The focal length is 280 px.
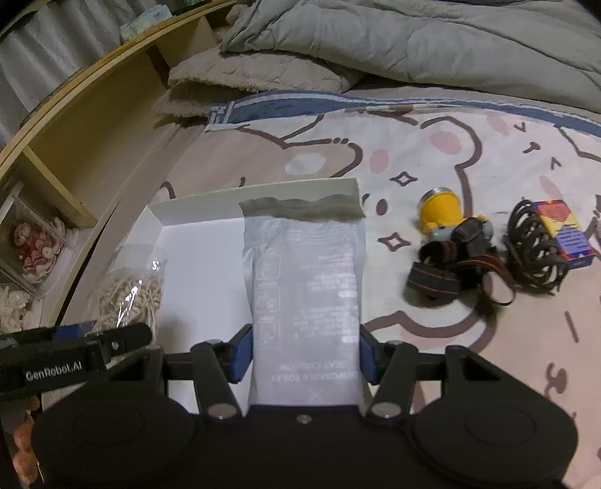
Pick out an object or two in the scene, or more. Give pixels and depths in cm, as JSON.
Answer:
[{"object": "bedsheet", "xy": [431, 158], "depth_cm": 33.7}, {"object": "grey seat-cover packet", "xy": [306, 301], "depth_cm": 12.9}]

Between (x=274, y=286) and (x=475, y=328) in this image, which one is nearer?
(x=274, y=286)

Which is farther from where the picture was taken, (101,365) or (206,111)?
(206,111)

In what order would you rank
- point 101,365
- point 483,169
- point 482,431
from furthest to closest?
point 483,169 > point 101,365 > point 482,431

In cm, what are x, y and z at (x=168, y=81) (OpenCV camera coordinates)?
(-33.9, -44.3, 52.3)

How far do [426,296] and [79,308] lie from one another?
0.55m

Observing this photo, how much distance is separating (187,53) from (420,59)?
2.606 feet

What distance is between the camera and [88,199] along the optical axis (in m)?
0.58

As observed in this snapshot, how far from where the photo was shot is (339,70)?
0.52 meters

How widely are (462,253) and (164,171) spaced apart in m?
0.59

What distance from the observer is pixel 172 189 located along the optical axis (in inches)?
16.99

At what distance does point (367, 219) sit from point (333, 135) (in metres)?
0.18

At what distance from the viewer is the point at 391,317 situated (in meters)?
0.25

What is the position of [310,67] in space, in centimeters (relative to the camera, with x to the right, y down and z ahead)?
(0.9, -41.7, 49.8)

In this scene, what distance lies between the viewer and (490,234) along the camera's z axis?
0.22 metres

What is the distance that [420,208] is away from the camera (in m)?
0.28

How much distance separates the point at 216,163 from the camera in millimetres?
460

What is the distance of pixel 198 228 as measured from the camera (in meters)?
0.38
